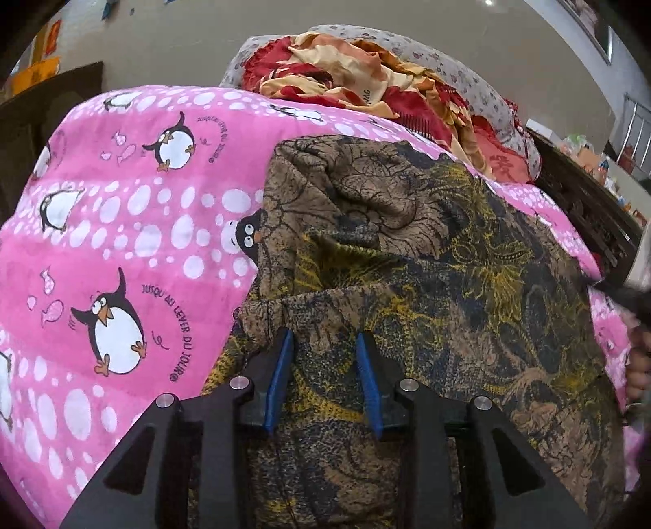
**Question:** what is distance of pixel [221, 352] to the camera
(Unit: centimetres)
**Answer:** That's 10.3 centimetres.

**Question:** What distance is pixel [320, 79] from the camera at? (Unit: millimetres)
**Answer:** I'd say 394 millimetres.

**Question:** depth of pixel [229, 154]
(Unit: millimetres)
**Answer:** Depth: 148 millimetres.

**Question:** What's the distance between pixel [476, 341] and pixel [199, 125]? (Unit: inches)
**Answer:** Somewhere around 9.6 inches.

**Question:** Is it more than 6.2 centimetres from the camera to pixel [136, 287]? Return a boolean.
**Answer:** True

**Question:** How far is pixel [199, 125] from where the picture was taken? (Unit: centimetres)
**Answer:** Depth: 14.9 centimetres.

